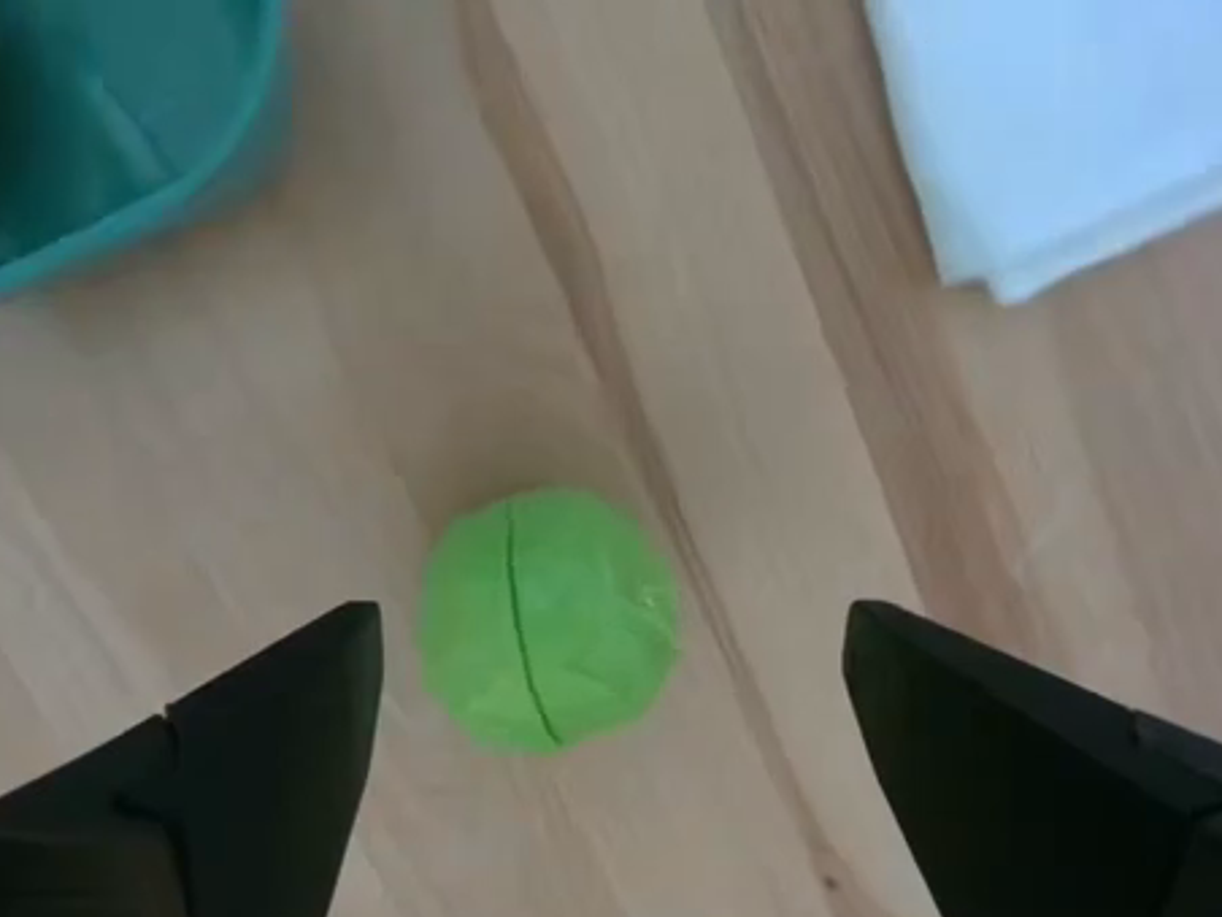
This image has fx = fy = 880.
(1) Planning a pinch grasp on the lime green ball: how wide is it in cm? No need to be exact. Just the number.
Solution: 5
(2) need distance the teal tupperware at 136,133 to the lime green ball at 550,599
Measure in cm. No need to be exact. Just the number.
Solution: 12
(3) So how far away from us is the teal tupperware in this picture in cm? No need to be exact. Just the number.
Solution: 16
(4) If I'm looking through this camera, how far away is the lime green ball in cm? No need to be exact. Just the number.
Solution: 15
